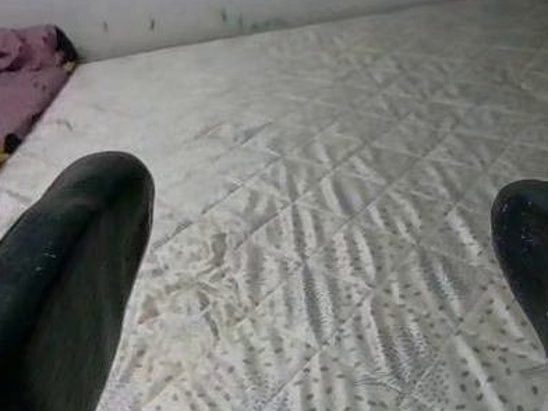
What is the distance between the camera and the point at [367, 56]? Tell me briefly.
=> The camera sees the point at [367, 56] at a depth of 119.2 centimetres.
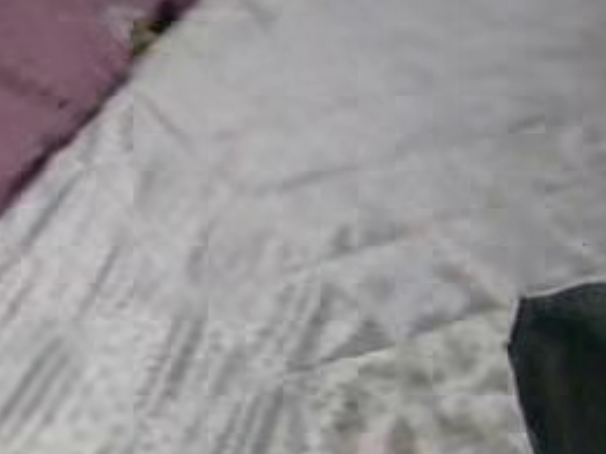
What is the distance between the camera and the point at [183, 83]? Tell me briefly.
=> The camera sees the point at [183, 83] at a depth of 92.8 centimetres.
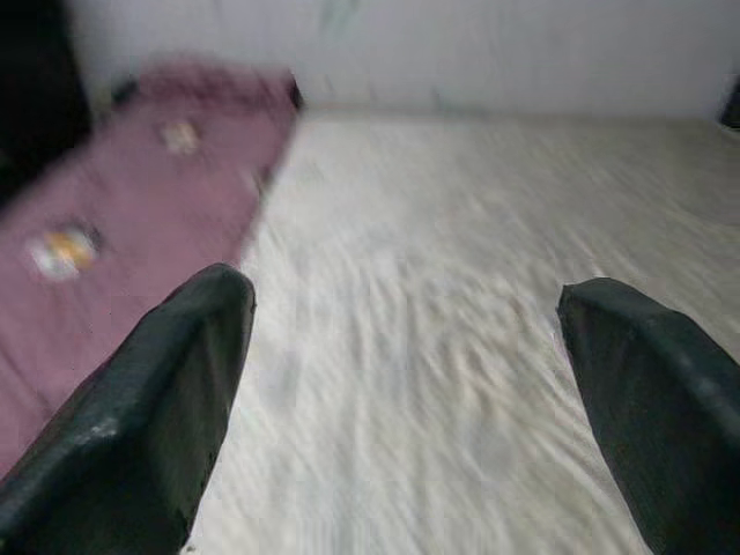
What is the distance between the camera and the point at [28, 309]? Tell me briefly.
=> The camera sees the point at [28, 309] at a depth of 62.1 centimetres.
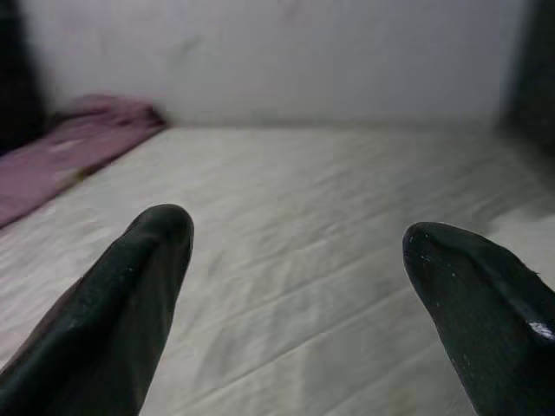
What is the distance between the camera and the point at [536, 52]? Tell me briefly.
=> The camera sees the point at [536, 52] at a depth of 90.6 centimetres.
